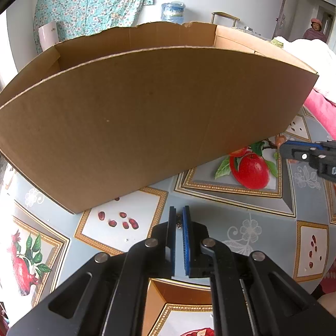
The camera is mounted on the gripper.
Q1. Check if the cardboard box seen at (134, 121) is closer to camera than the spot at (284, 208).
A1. Yep.

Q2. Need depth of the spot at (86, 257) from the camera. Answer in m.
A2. Approx. 0.101 meters.

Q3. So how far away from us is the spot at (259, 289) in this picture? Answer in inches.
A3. Approx. 1.7 inches.

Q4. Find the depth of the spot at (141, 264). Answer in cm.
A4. Approx. 6.1 centimeters.

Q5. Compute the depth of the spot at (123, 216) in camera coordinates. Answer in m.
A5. Approx. 0.123 meters.

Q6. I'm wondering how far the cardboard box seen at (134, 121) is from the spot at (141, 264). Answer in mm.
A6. Approx. 66 millimeters.

